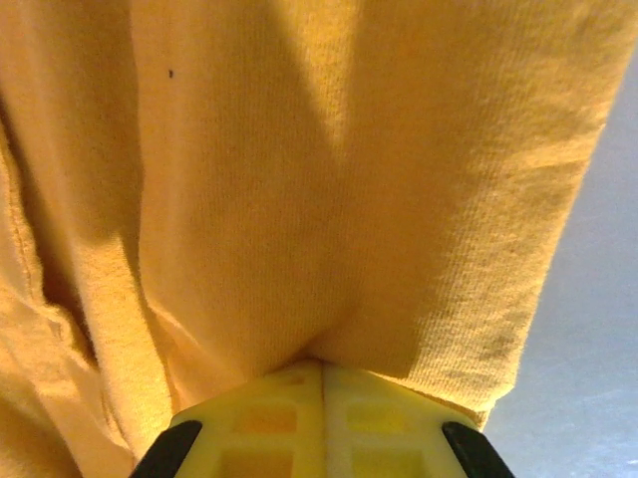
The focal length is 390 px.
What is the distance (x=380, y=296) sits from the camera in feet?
0.264

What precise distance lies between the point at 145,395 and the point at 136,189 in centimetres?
6.2

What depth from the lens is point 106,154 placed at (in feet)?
0.271

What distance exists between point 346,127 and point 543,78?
32 millimetres

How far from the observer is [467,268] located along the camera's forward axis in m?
0.072

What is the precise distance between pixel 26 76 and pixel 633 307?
140mm

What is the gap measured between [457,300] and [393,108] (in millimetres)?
38

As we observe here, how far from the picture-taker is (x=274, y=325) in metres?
0.084

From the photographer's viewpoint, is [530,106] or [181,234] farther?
[181,234]

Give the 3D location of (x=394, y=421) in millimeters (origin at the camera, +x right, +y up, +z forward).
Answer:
(14, -32, 69)

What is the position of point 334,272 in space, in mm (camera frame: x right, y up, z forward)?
(4, -7, 82)

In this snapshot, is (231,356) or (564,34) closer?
(564,34)

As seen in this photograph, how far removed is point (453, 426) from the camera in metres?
0.064

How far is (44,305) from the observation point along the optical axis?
0.349ft

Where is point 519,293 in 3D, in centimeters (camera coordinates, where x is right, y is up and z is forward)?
(4.0, -1.1, 7.6)

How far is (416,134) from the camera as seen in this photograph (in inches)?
2.67

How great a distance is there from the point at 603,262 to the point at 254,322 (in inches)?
2.97

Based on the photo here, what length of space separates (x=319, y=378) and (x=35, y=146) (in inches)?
3.23

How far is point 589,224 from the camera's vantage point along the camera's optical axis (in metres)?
0.079

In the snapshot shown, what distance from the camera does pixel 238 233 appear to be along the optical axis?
0.080 m
